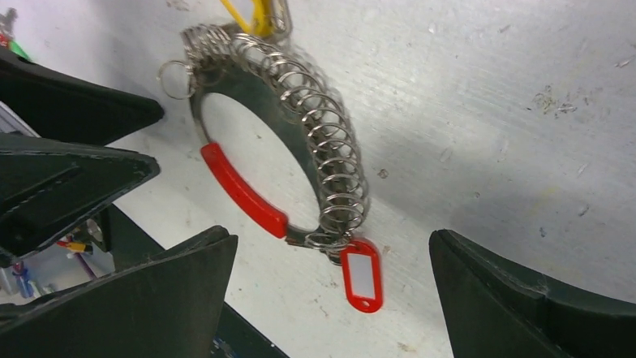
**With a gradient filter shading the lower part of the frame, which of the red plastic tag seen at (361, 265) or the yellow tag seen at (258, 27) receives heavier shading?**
the red plastic tag

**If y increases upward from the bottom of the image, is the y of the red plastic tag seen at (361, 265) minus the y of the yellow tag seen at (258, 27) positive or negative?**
negative

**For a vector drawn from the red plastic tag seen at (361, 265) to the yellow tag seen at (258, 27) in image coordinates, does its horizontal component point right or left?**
left

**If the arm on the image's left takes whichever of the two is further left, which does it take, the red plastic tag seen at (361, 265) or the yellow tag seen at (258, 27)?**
the yellow tag

